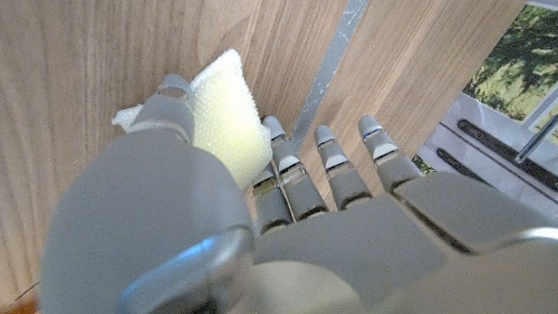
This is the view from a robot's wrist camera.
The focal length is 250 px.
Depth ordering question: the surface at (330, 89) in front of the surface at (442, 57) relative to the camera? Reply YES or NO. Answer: YES.
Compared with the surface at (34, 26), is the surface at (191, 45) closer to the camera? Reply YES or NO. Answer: NO.
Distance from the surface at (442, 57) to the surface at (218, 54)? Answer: About 25.6 cm.
